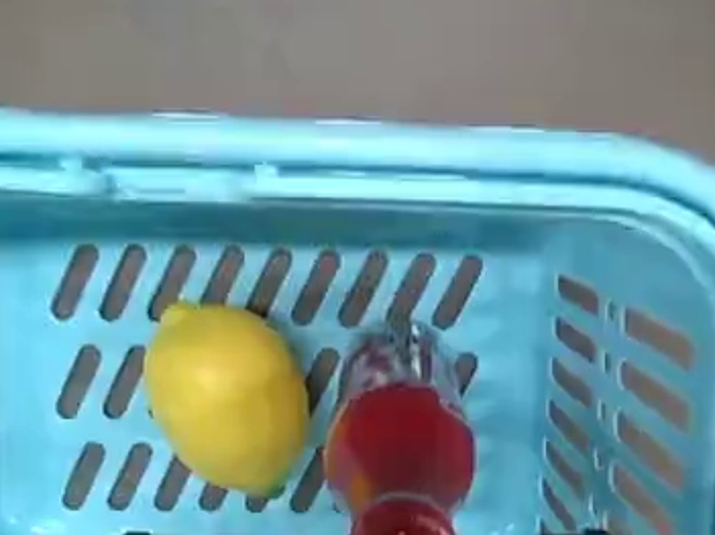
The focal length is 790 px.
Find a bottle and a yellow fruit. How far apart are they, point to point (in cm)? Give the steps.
Bottle: at (398, 452), depth ≈ 23.6 cm
Yellow fruit: at (225, 387), depth ≈ 31.3 cm
Difference across the image ≈ 7.2 cm
Depth difference = 31.3 − 23.6 = 7.7 cm
Distance = √(difference across the image² + depth difference²) = √(7.2² + 7.7²) = 10.5 cm
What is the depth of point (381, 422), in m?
0.252
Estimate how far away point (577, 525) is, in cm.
32.3
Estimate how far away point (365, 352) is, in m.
0.343
